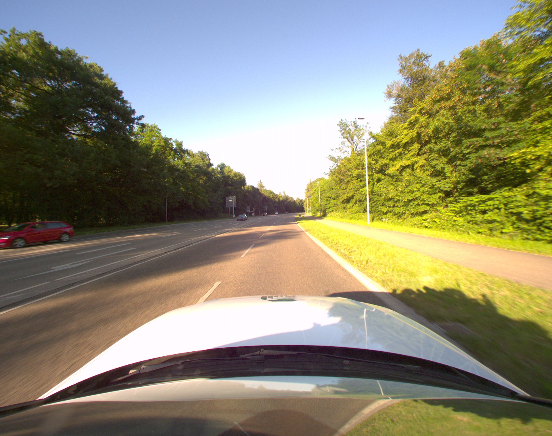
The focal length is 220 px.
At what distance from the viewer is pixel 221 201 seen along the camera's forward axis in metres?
62.4

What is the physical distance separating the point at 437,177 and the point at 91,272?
20.3m

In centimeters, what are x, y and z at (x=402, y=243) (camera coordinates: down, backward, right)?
(115, -1003, 580)

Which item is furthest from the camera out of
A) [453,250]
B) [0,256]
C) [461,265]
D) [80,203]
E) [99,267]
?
[80,203]

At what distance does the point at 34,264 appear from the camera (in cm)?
733

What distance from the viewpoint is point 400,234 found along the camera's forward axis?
13.0 metres

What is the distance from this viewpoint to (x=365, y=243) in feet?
35.1

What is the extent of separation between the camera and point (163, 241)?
522 inches

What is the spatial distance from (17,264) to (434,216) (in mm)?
19399

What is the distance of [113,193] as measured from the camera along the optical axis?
3636cm

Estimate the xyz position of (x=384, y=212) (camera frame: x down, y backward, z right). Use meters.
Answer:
(-0.52, -18.79, 9.38)

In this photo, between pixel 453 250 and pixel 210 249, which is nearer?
pixel 453 250

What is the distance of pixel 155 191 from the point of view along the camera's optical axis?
24991 mm

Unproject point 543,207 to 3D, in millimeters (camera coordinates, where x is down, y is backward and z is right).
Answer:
(-355, -7465, 9138)

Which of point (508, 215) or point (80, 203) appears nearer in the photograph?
point (508, 215)

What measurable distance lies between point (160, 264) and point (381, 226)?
15948 mm

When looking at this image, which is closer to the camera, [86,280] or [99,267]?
[86,280]

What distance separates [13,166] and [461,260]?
2518 centimetres

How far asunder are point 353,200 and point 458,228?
72.4 feet

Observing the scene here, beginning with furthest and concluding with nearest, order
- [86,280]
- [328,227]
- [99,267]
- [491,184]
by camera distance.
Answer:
1. [328,227]
2. [491,184]
3. [99,267]
4. [86,280]

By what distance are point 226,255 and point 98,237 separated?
670 inches

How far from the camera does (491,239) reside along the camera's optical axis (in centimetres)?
873

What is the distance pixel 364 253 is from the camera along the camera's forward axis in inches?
329
